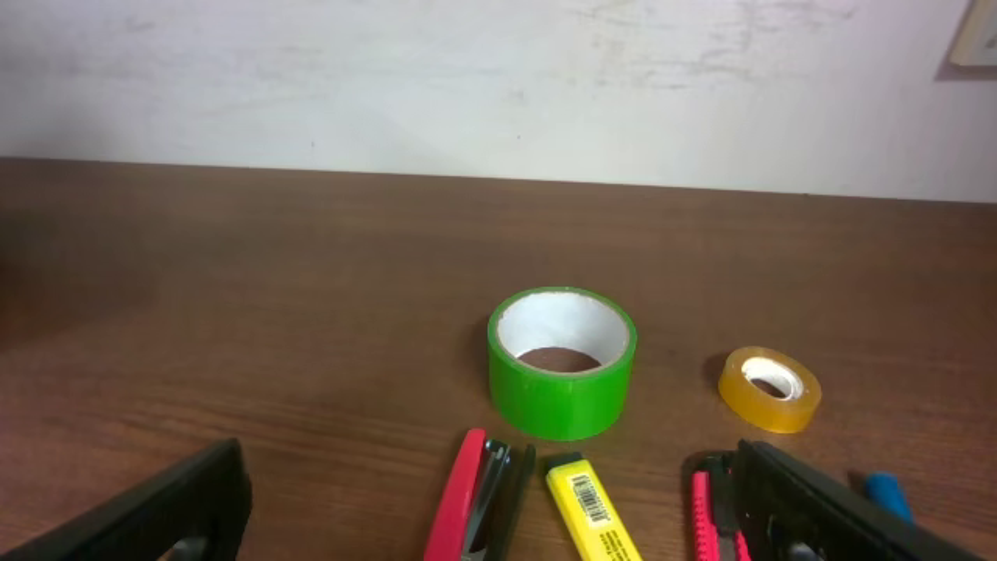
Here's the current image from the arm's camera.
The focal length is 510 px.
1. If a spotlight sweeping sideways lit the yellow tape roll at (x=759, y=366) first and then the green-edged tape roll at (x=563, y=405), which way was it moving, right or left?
left
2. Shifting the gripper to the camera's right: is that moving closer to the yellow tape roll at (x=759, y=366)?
yes
